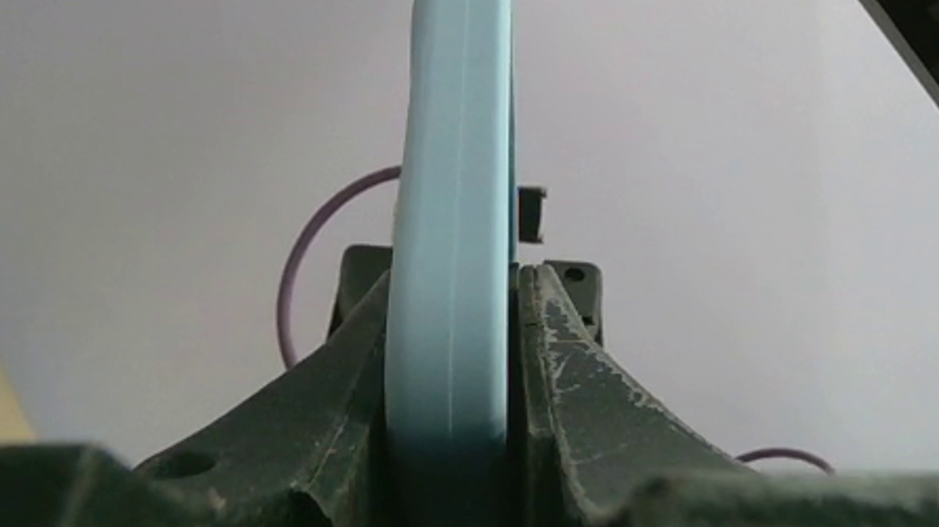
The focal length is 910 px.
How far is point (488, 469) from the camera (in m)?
0.09
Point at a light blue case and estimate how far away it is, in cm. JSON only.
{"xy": [454, 187], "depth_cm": 10.1}
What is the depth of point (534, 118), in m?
0.92
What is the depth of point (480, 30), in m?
0.11
